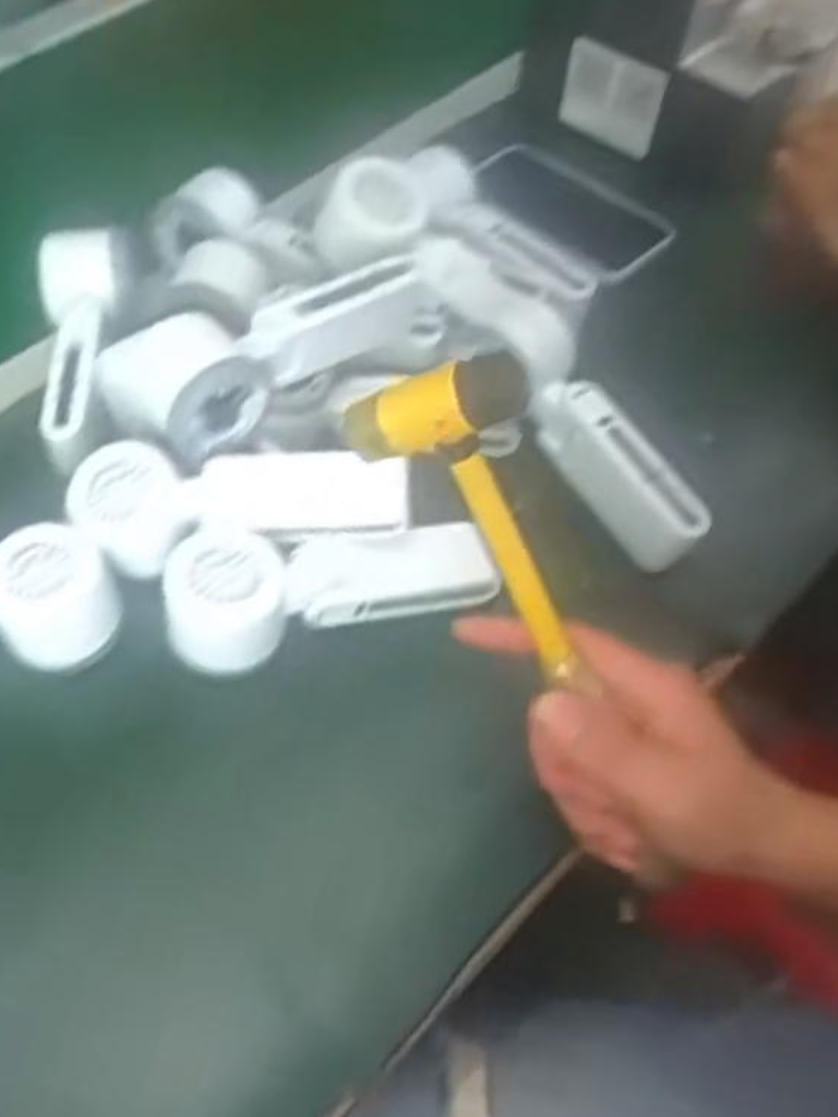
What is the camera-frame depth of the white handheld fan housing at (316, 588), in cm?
51.9
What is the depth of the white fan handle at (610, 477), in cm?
55.7
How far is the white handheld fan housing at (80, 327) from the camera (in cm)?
61.3
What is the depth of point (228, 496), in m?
0.509
